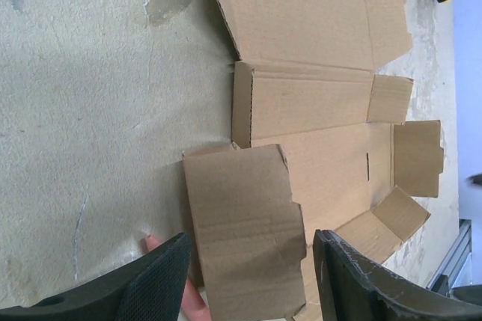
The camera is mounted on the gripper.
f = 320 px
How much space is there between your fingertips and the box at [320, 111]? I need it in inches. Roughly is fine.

about 6 inches

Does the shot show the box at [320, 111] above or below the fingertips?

above

